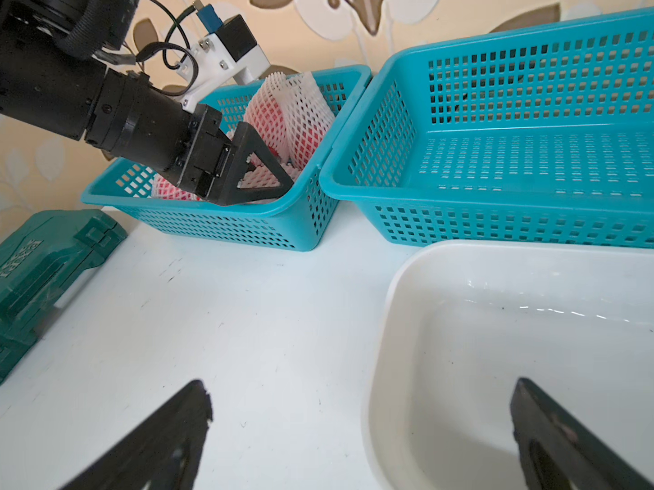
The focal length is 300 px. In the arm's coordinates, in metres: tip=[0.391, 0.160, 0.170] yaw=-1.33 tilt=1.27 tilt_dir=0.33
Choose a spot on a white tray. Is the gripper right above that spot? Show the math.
White tray: pixel (643, 335)
Where the gripper would land: (421, 482)
Offset right in the image ≈ 0.168 m
Offset up in the image ≈ 0.072 m
Image right, in the arm's axes = (cos(yaw), sin(yaw)) = (cos(-1.33), sin(-1.33)) = (0.238, -0.971)
Image up, in the arm's axes = (-sin(yaw), cos(yaw)) = (0.971, 0.238)
Move = offset right × image right + offset up × image up = 0.168 × (0.238, -0.971) + 0.072 × (0.971, 0.238) = (0.110, -0.146) m
Target = tip + move = (0.391, 0.160) + (0.110, -0.146) = (0.501, 0.014) m
Length of the move = √(0.110² + (-0.146)²) = 0.183 m
Lined up (within 0.02 m)? 0.183 ≥ 0.02, so no
